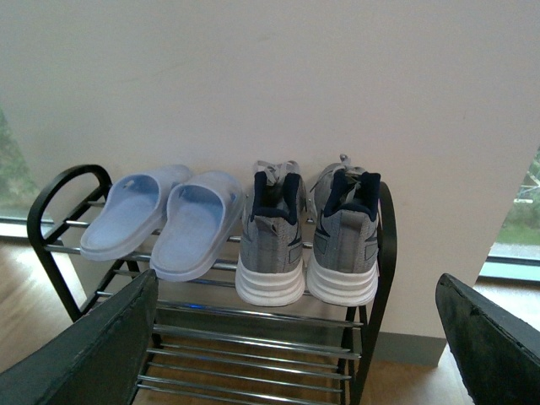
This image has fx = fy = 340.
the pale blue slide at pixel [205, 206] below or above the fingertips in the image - Above.
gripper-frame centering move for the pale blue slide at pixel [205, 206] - 10.4 cm to the left / 17.6 cm down.
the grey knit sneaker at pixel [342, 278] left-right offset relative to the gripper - 7.0 cm to the right.
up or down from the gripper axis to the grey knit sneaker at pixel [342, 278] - Down.
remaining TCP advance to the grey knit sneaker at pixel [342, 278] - 20.4 cm.
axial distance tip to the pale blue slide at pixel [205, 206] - 34.9 cm.
